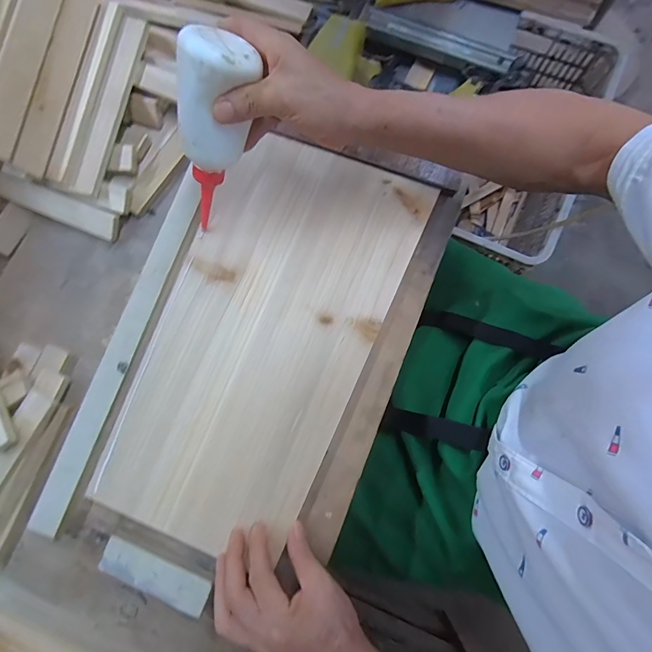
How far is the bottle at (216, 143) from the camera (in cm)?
33.6
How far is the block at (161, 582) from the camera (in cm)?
34.1
